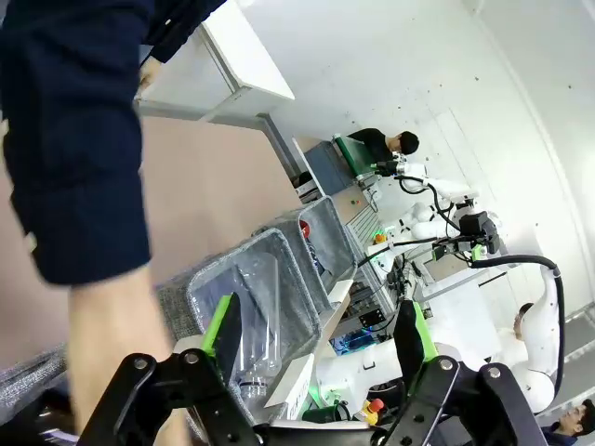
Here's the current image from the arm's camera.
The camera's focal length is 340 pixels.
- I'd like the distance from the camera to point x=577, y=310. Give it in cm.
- About 219cm.
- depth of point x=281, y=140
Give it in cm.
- About 310cm.
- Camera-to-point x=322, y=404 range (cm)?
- About 86cm.
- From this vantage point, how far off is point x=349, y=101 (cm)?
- About 267cm.
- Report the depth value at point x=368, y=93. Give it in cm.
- About 258cm.
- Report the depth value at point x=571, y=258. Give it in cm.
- About 216cm.
